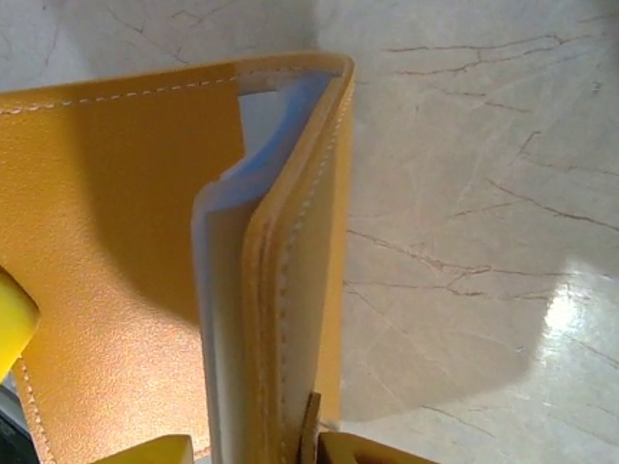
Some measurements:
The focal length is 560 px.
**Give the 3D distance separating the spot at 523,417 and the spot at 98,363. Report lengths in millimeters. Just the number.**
99

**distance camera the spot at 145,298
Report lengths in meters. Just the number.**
0.130

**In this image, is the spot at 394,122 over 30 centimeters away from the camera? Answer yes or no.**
no

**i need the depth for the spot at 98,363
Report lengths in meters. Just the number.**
0.133

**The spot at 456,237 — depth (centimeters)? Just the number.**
12.1

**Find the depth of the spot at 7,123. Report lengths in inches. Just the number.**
4.3

